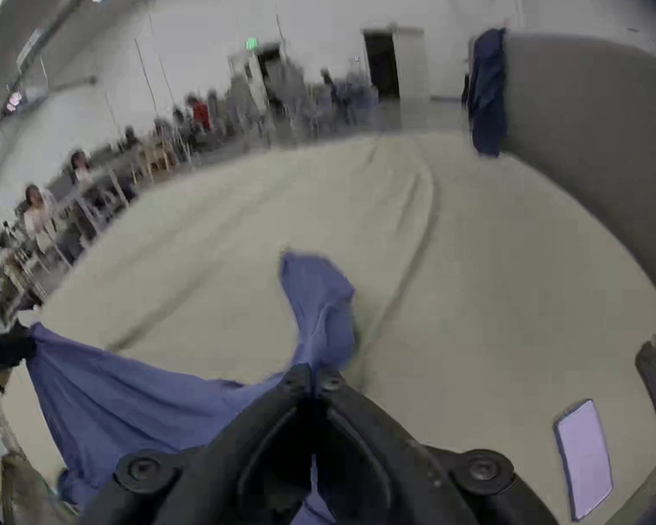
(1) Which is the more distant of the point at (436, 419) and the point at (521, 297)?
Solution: The point at (521, 297).
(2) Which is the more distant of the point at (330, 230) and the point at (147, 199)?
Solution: The point at (147, 199).
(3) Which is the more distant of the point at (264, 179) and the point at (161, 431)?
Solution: The point at (264, 179).
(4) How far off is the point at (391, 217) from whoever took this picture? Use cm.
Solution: Roughly 53.1 cm.
